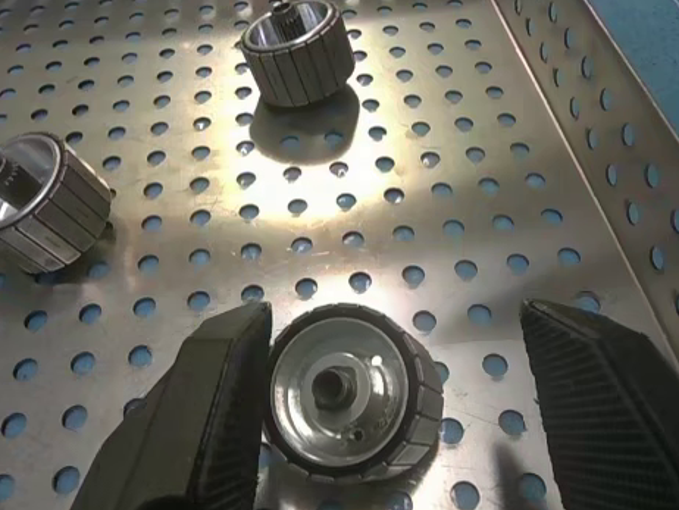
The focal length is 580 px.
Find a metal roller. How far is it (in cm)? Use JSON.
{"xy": [297, 47], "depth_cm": 18.0}
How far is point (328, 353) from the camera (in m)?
0.118
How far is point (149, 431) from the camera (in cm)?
6.8
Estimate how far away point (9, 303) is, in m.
0.159
